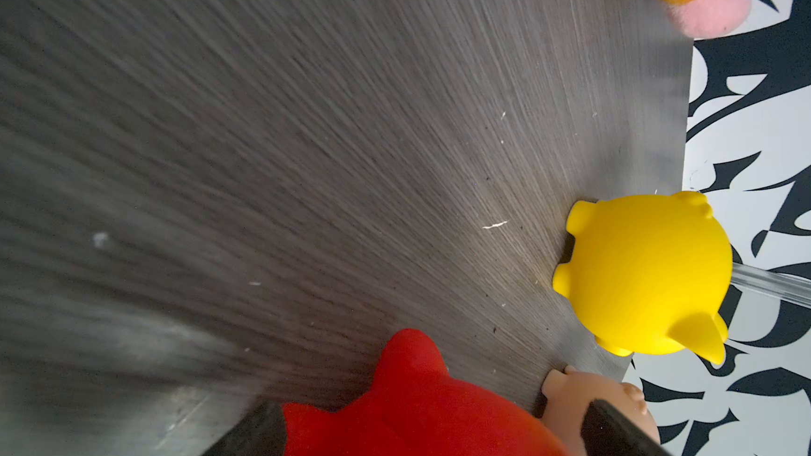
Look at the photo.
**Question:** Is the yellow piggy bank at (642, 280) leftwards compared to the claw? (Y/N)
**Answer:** N.

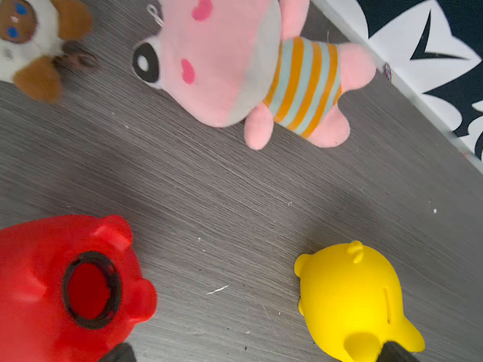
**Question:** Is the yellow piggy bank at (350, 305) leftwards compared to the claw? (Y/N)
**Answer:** N.

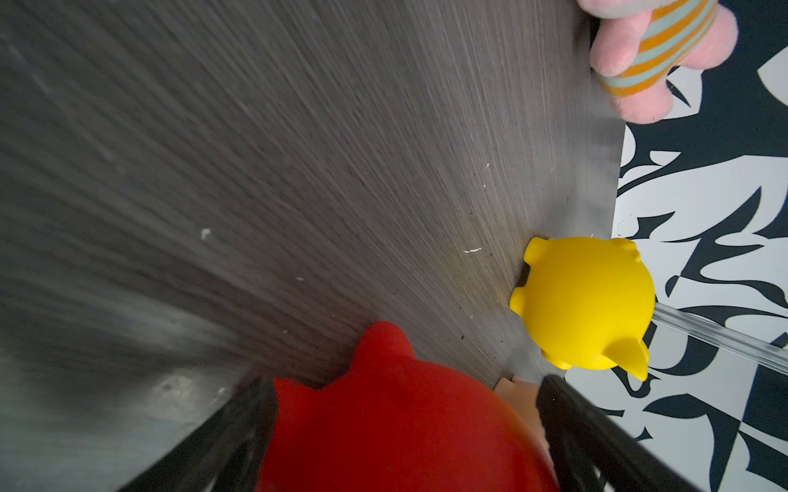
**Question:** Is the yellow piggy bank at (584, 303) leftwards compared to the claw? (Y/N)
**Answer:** N.

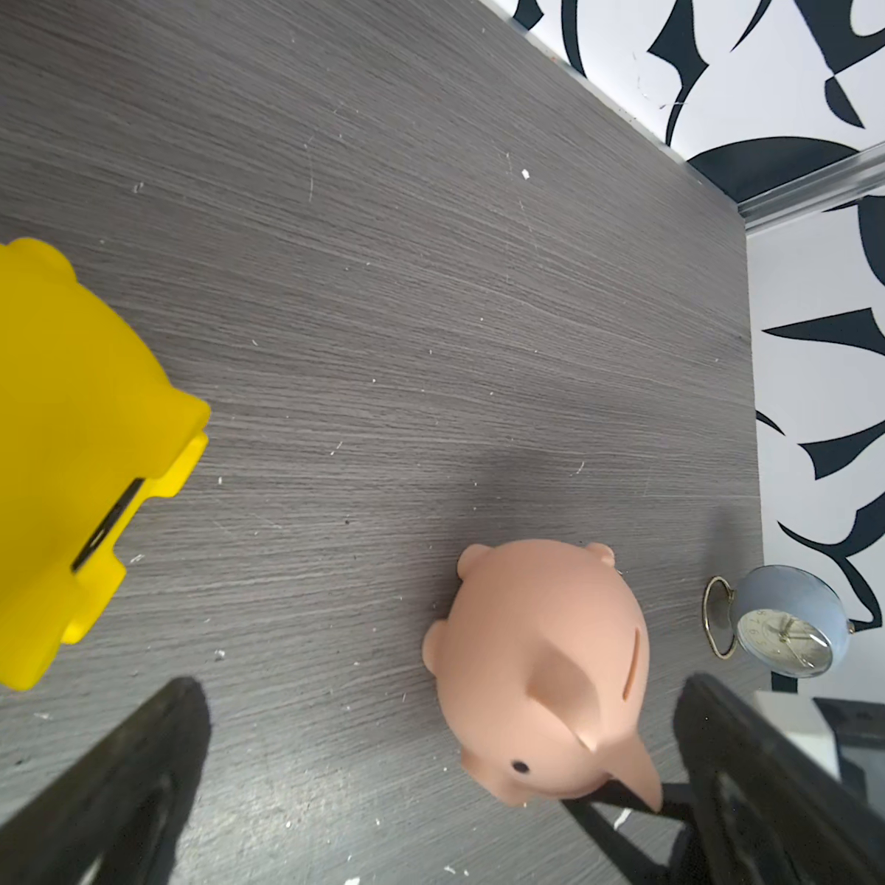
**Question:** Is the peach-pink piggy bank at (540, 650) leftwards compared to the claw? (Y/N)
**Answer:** N.

